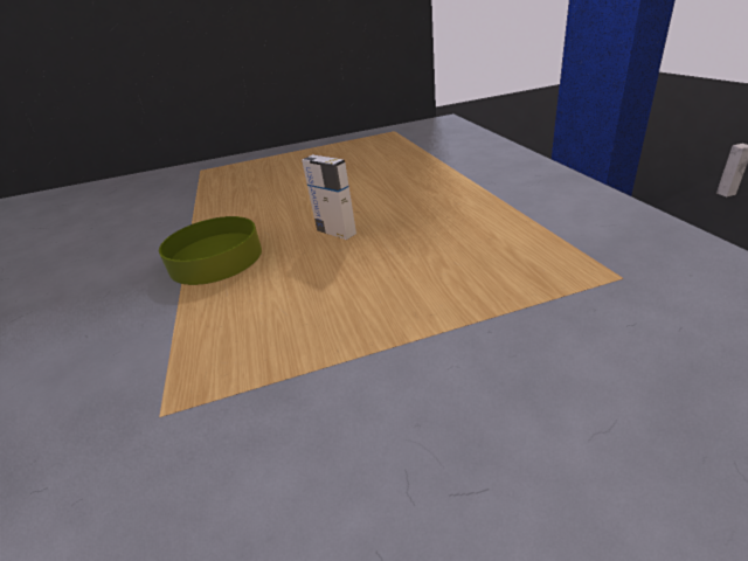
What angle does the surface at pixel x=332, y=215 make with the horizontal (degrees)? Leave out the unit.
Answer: 90
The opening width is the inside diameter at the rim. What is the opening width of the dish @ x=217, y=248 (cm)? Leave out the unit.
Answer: 9
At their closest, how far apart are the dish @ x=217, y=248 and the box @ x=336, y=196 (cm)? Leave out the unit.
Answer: 6
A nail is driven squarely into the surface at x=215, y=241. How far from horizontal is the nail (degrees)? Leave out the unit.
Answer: 88
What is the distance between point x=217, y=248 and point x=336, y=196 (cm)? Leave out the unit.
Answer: 13
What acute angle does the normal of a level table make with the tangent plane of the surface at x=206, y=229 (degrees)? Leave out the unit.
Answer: 1
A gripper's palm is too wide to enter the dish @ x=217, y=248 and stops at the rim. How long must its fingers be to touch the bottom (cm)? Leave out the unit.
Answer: 2
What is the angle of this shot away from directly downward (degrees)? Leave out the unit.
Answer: 57
